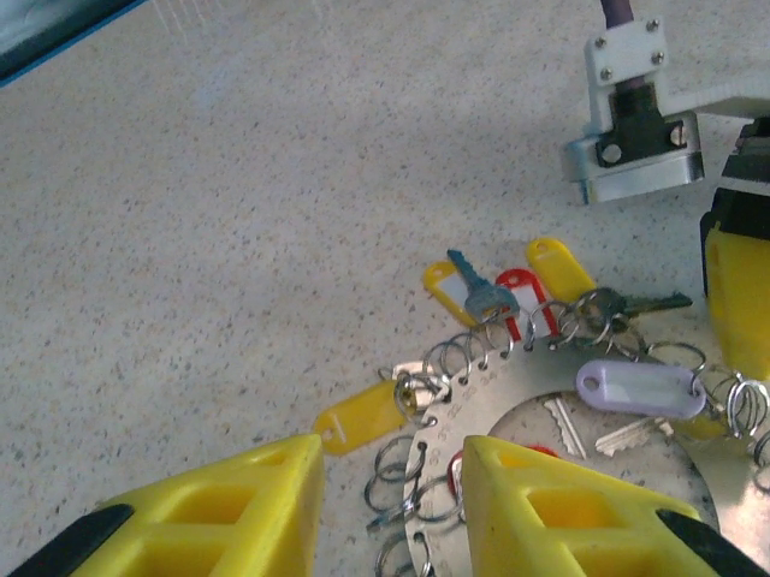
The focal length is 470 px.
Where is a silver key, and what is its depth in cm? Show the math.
Location: (557, 408)
Edges: (551, 398), (582, 458)
Size in the image = √((582 - 551)² + (458 - 398)²) = 68 px
True size ≈ 2.7 cm
Depth = focal length × true size / size in the image = 470 × 2.7 / 68 = 18.7 cm
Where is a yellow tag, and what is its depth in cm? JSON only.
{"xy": [562, 275], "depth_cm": 24.0}
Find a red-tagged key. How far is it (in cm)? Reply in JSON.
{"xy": [520, 281], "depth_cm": 24.3}
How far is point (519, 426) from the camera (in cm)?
20.1
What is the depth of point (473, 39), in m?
0.389
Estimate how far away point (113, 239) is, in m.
0.300
